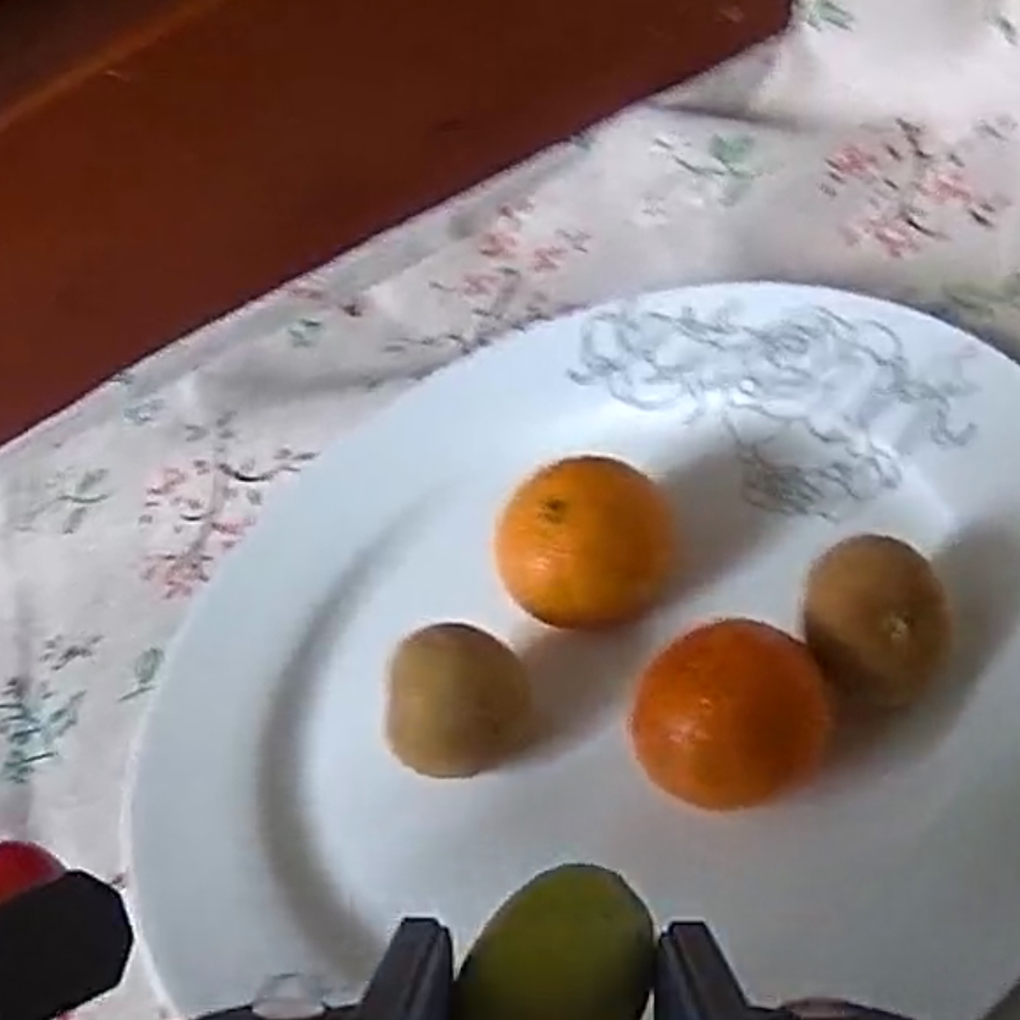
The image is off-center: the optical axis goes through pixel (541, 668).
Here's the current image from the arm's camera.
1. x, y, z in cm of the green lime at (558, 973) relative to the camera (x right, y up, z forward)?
(0.2, -3.5, 13.7)
